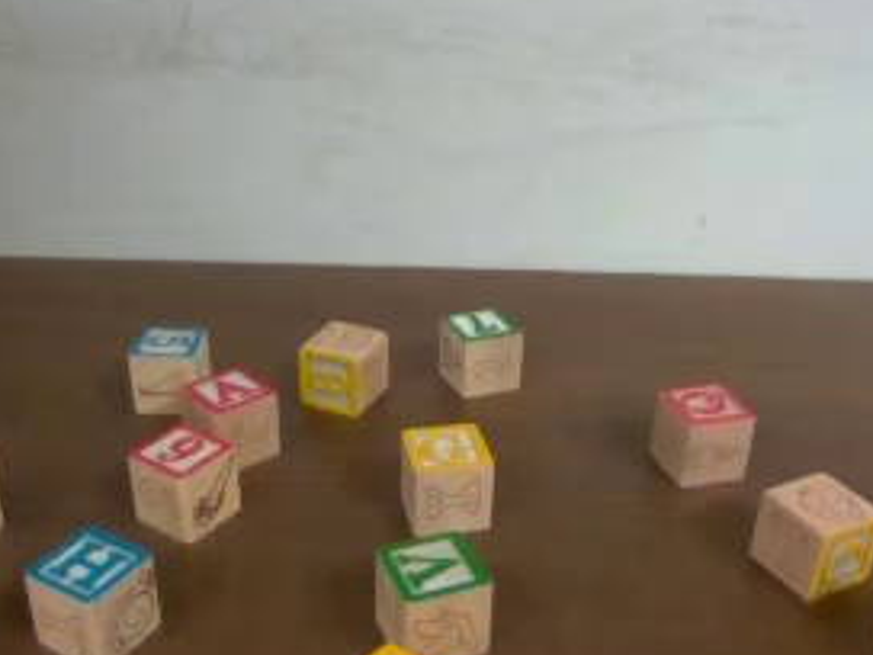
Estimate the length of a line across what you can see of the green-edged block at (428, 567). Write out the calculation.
Actual span ≈ 3.1 cm
Endpoints: (390, 576), (481, 557)
Span in pixels = √((481 - 390)² + (576 - 557)²) = 93 px
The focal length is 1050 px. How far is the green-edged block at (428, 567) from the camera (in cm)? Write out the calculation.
Distance from the camera = focal length · actual span / span in pixels = 1050 · 3.1 / 93 = 35.0 cm
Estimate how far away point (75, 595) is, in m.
0.33
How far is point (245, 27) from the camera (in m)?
0.58
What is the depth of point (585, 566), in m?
0.39
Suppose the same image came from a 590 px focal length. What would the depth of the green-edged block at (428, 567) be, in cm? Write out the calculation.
Distance from the camera = focal length · actual span / span in pixels = 590 · 3.1 / 93 = 19.7 cm
